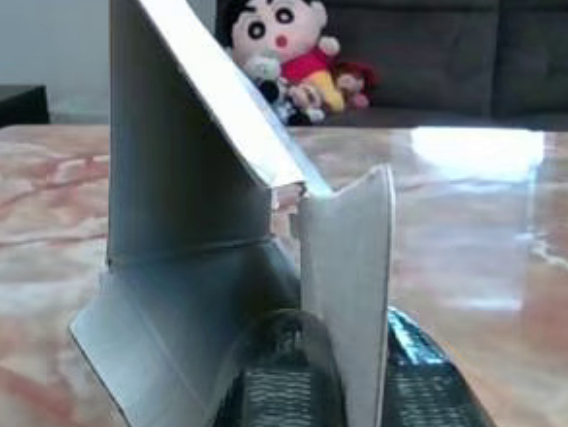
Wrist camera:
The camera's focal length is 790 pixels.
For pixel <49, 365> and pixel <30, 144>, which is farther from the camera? Pixel <30, 144>
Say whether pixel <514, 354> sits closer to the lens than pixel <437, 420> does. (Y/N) N
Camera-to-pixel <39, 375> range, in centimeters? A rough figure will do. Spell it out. Thirty-five centimetres
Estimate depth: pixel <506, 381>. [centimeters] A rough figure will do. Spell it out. Thirty-four centimetres
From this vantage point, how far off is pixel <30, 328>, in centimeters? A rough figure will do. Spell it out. Thirty-nine centimetres
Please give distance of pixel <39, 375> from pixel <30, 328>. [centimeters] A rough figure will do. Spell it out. Five centimetres
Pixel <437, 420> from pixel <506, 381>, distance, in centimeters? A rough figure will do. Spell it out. Twenty-nine centimetres
